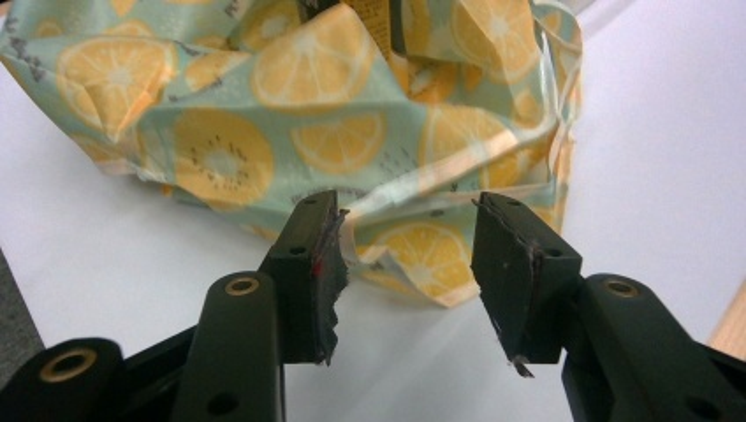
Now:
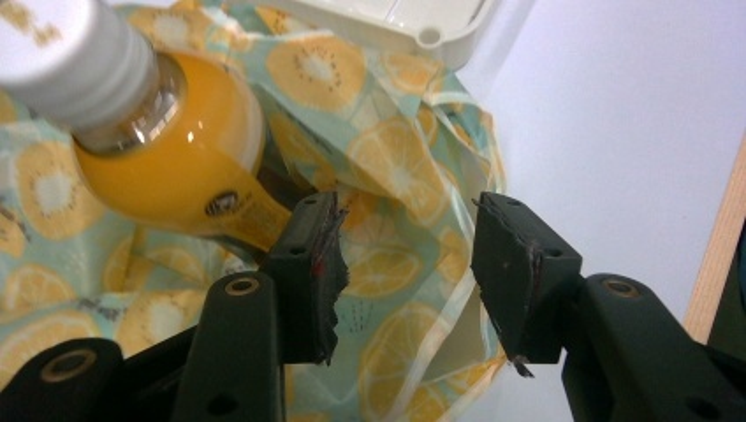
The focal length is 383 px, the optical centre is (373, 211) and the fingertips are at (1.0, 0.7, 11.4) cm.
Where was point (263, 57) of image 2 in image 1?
out of view
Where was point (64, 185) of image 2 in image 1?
out of view
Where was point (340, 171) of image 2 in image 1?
[438, 23]
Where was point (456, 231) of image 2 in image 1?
[536, 97]
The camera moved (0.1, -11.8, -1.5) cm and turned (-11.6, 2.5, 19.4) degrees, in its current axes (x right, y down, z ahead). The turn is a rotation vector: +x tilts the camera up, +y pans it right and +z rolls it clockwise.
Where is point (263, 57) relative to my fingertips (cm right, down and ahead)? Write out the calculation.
Same point in image 1: out of view, so can't triangulate
Estimated depth ≈ 18.2 cm
Right of the camera = (x - centre x) × depth / focal length = (263 - 373) × 18.2 / 383 = -5.2 cm
Down from the camera = (y - centre y) × depth / focal length = (57 - 211) × 18.2 / 383 = -7.3 cm
From the fingertips = (right, down, depth) - fingertips = (-5.2, -7.3, 18.2) - (1.0, 0.7, 11.4) = (-6.2, -8.0, 6.8) cm
If I closed now, would that point be between the fingertips? no
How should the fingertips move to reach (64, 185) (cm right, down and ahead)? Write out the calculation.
Same point in image 1: out of view, so can't triangulate
Estimated depth ≈ 18.7 cm
Right of the camera ≈ -15.3 cm
Down from the camera ≈ -1.3 cm
From the fingertips = (right, down, depth) - fingertips = (-15.3, -1.3, 18.7) - (1.0, 0.7, 11.4) = (-16.3, -2.0, 7.3) cm
If I closed now, would that point be between the fingertips? no
